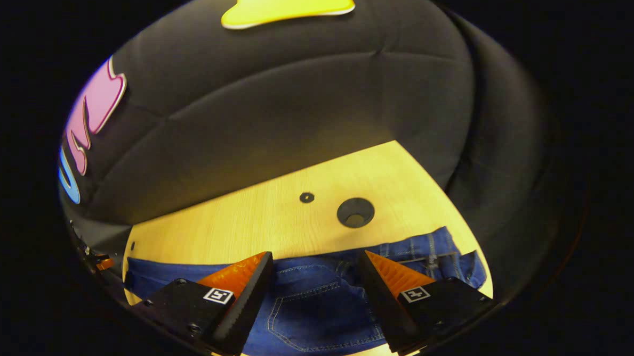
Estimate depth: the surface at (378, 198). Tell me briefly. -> Depth: 24.6 centimetres.
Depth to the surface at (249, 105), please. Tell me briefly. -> That's 19.7 centimetres.
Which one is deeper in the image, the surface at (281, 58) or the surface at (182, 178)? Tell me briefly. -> The surface at (182, 178) is further.
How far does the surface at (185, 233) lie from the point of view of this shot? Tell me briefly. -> It's 28.7 centimetres away.
